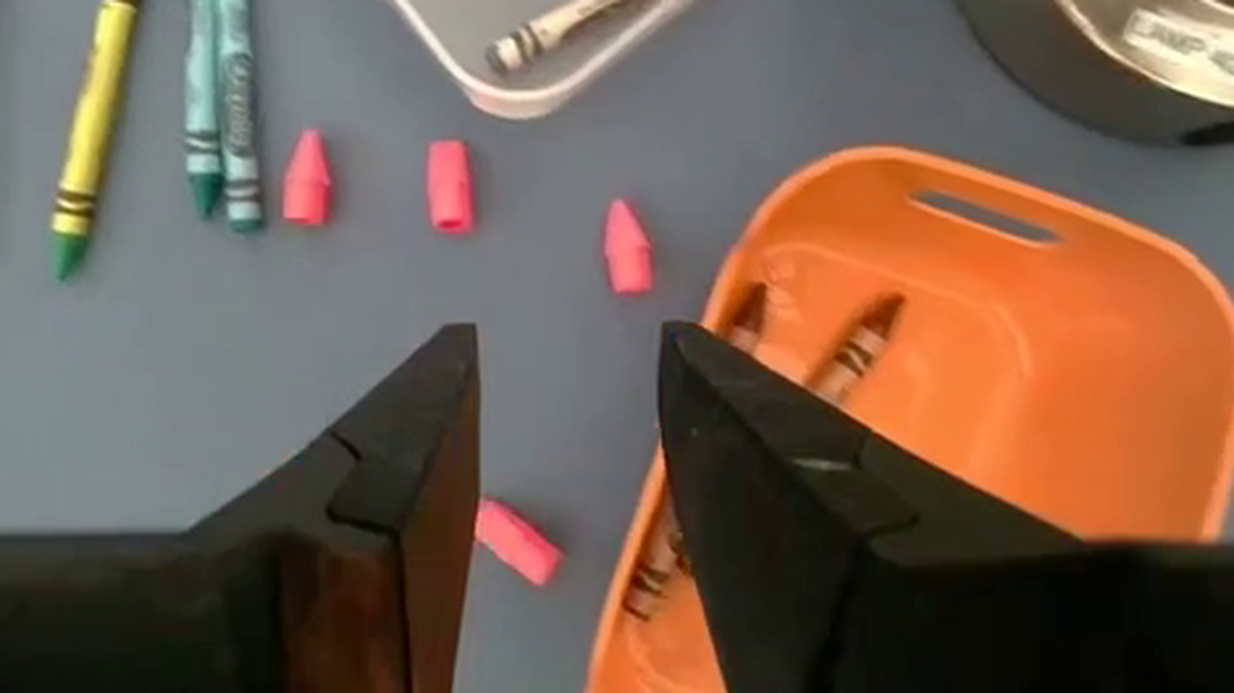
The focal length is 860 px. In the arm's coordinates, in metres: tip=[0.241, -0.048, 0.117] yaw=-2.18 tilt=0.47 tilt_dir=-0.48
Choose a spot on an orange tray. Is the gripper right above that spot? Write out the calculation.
Orange tray: at (1020, 347)
Spot straight below the gripper: (562, 340)
Gap right in the image ≈ 0.120 m
Gap up in the image ≈ -0.002 m
Image right, in the arm's axes = (cos(yaw), sin(yaw)) = (cos(-2.18), sin(-2.18)) = (-0.572, -0.820)
Image up, in the arm's axes = (-sin(yaw), cos(yaw)) = (0.820, -0.572)
Move = gap right · image right + gap up · image up = 0.120 · (-0.572, -0.820) + (-0.002) · (0.820, -0.572) = (-0.070, -0.097) m
Goal = tip + move = (0.241, -0.048) + (-0.070, -0.097) = (0.171, -0.145) m
Distance to move = √((-0.070)² + (-0.097)²) = 0.120 m
Lined up (within 0.02 m)? 0.120 ≥ 0.02, so no
